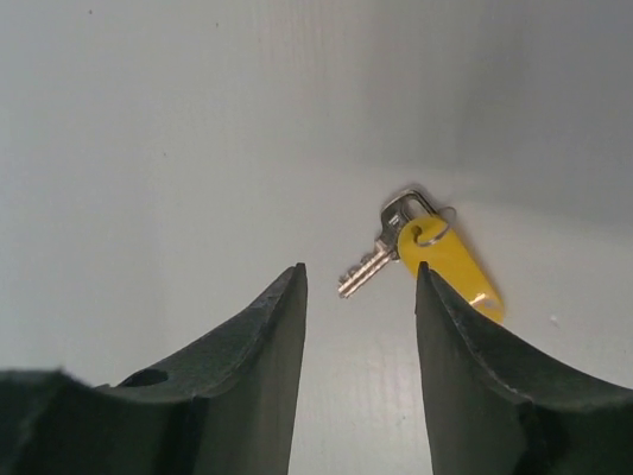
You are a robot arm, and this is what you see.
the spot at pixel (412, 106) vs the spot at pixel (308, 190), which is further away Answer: the spot at pixel (308, 190)
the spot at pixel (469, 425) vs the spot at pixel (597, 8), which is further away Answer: the spot at pixel (597, 8)
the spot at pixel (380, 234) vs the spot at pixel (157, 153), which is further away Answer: the spot at pixel (157, 153)
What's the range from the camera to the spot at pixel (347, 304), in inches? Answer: 8.0 inches
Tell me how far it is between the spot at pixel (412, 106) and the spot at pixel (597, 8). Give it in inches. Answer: 2.5 inches
